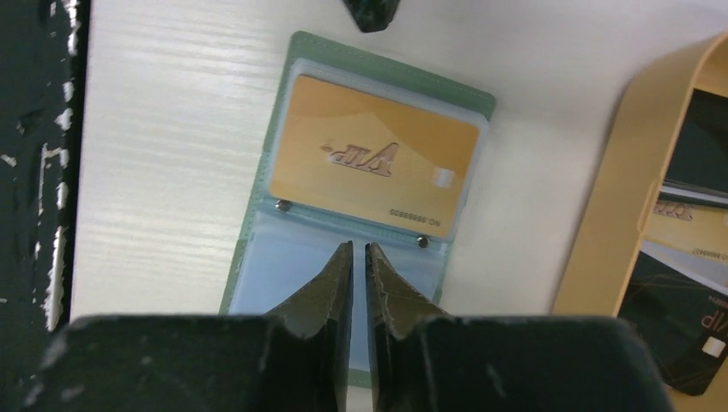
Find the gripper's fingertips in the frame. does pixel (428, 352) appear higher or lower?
Lower
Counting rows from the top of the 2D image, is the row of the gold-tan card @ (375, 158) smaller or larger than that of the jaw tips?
Smaller
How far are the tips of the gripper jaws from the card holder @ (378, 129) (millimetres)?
54 mm
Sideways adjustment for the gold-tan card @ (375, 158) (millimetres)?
Right: 8 mm
